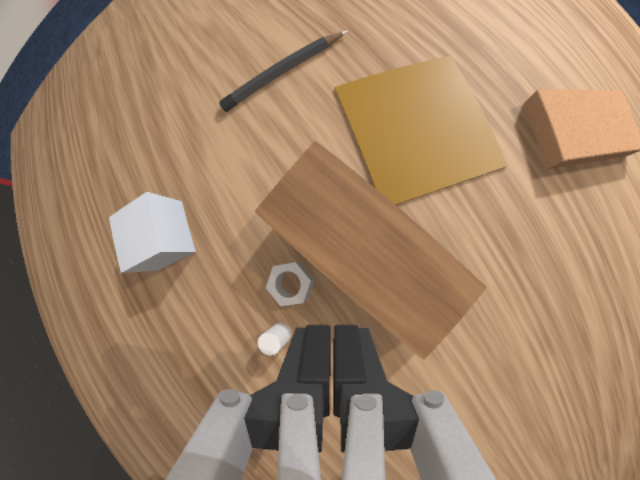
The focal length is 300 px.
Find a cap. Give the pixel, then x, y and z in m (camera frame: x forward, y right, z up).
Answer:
(275,339), at (0.167, -0.027, -0.059)

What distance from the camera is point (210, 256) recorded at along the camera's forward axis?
0.205 metres

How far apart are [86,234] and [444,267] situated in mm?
311

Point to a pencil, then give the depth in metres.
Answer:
(278, 70), 0.194 metres

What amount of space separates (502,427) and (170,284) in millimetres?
282

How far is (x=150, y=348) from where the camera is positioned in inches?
8.38

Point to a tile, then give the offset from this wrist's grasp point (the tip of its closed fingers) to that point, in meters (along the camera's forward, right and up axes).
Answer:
(420, 128), offset (0.088, 0.063, 0.109)

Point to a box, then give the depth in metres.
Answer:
[582,126], 0.140 metres

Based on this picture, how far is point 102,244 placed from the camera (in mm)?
226

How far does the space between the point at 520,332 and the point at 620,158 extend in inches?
7.18

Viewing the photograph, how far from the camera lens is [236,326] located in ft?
0.656

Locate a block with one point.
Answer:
(371, 250)

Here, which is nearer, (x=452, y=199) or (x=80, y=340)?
(x=452, y=199)

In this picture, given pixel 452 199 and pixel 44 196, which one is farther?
pixel 44 196

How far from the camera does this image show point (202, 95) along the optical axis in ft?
0.702

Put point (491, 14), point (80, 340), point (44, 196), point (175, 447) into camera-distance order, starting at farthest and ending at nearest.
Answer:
point (44, 196) > point (80, 340) > point (175, 447) > point (491, 14)

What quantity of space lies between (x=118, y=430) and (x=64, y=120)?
1.205 ft

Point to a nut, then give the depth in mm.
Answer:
[278, 286], 187 mm

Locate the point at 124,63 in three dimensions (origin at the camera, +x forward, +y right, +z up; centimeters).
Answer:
(23.6, -21.8, 19.4)

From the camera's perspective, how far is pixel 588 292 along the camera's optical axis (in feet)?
0.516

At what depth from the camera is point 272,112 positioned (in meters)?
0.202

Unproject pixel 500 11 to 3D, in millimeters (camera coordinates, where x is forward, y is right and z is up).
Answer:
(175, 161, 209)

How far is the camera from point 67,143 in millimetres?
246
